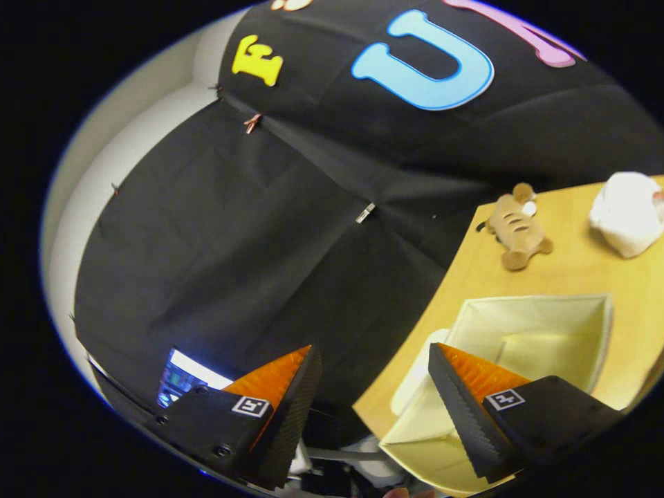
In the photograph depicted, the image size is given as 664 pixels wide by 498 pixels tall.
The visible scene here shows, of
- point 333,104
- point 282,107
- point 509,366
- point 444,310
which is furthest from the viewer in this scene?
point 282,107

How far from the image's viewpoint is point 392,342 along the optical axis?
0.86 metres

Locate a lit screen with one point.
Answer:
(178,377)

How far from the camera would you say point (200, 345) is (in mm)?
765

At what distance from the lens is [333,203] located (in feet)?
3.02

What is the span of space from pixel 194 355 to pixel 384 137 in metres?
1.23

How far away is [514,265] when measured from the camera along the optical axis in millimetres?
345

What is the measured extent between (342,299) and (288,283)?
0.738 feet

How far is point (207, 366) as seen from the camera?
0.67 meters

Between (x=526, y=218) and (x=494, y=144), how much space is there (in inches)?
9.78

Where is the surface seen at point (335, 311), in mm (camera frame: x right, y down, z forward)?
(9, 283, 869)

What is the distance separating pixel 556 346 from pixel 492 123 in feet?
1.86

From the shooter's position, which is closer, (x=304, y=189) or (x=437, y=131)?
(x=437, y=131)

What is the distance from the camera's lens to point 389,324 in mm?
871

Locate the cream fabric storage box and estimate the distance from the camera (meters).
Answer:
(548,325), 0.179 meters

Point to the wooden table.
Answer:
(569, 273)

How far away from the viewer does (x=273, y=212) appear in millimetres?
892

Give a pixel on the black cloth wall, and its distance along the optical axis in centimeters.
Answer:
(258,228), 87.5 centimeters

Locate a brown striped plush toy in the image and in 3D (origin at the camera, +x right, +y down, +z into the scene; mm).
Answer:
[517,225], at (391, -66, 365)

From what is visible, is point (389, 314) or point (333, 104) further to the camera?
point (389, 314)

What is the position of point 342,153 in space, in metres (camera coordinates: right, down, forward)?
(0.026, -0.444, 0.853)

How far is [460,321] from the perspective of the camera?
0.792 feet
